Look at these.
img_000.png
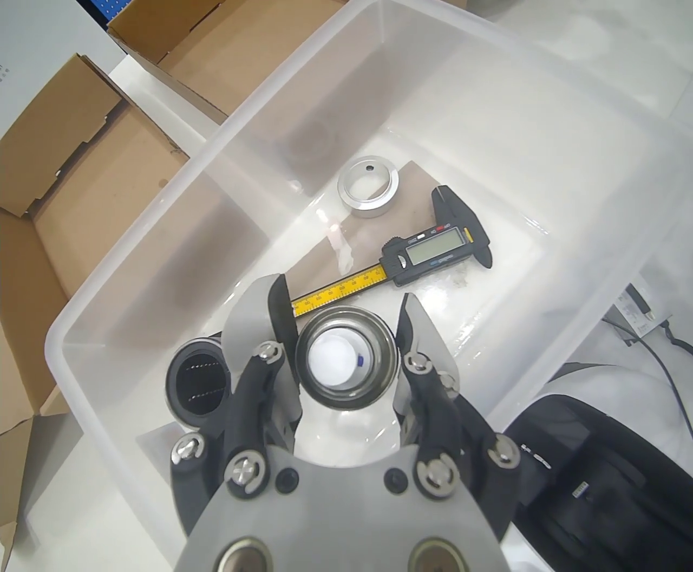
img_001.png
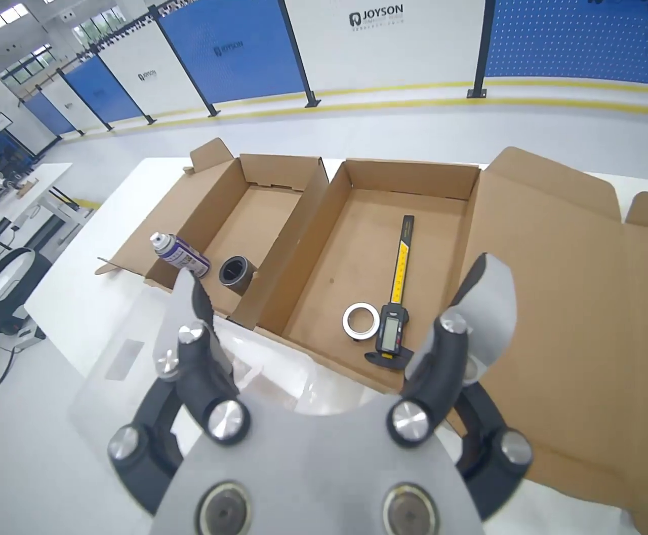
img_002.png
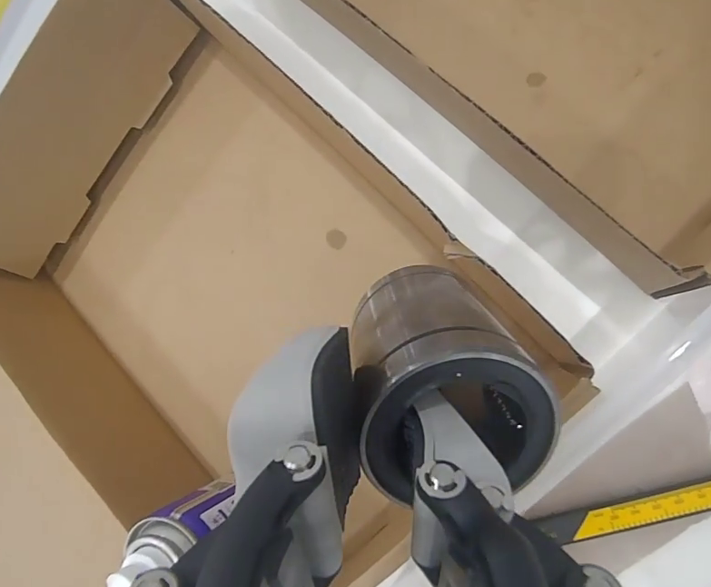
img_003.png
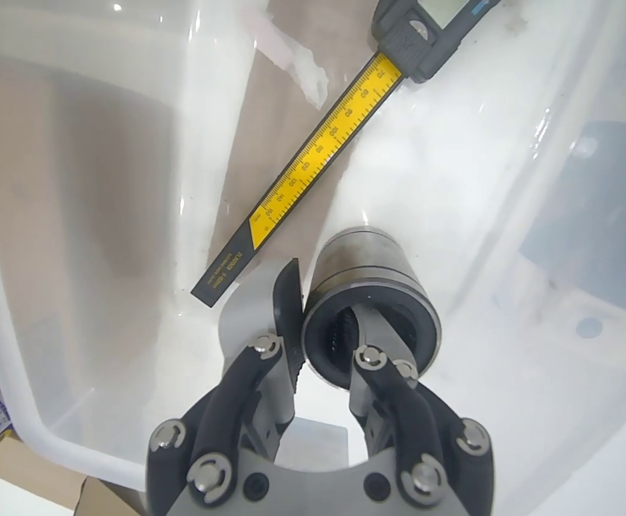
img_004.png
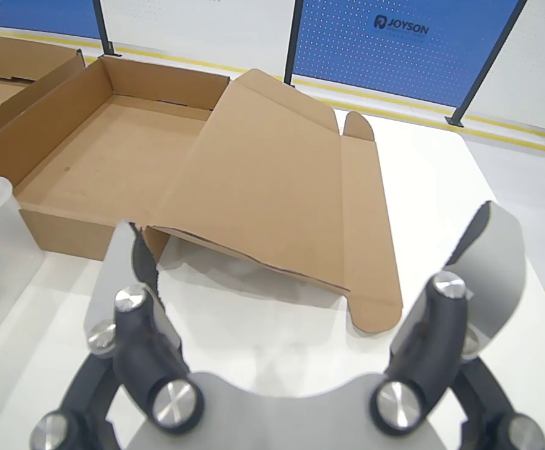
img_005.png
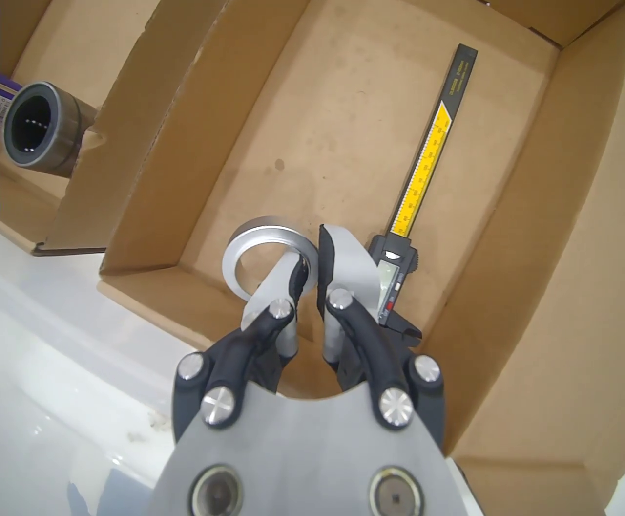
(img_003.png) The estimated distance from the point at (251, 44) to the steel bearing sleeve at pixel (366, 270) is 116 mm.
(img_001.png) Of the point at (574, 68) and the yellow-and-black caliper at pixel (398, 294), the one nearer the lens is the yellow-and-black caliper at pixel (398, 294).
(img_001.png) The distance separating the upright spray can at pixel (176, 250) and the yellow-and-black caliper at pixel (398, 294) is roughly 360 mm.
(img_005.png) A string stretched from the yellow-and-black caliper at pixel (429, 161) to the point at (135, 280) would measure 211 mm.
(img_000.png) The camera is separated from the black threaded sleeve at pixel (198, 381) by 152 mm.
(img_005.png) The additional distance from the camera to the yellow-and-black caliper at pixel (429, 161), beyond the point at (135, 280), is 30 mm.
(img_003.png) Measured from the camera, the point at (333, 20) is 130 mm away.
